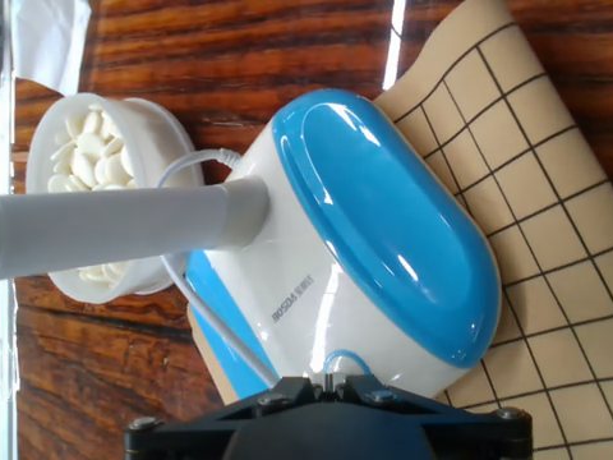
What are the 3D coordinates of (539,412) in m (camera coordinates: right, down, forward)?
(0.098, 0.077, 0.240)

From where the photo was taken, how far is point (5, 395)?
1.905 feet

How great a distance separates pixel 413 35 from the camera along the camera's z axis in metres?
0.271

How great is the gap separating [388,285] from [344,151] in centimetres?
6.5

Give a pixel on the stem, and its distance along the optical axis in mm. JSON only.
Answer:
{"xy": [90, 230], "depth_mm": 227}

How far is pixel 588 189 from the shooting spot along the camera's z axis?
204 millimetres

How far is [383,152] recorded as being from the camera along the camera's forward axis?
256 mm

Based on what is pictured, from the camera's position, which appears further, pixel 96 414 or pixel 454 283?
pixel 96 414

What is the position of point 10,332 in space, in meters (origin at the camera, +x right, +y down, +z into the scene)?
(-0.278, 0.097, 0.563)

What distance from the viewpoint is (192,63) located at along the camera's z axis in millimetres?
371

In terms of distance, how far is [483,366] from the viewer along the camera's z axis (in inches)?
10.09

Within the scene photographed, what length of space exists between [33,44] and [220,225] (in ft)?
0.950

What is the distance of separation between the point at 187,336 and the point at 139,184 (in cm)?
12.0

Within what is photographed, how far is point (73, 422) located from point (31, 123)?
0.839 feet

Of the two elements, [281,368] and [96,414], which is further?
[96,414]

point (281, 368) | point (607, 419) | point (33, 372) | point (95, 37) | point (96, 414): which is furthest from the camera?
point (33, 372)

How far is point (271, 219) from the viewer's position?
0.289 m

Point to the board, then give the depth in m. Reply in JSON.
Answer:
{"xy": [562, 230], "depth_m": 0.213}

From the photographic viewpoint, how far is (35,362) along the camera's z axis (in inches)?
21.11
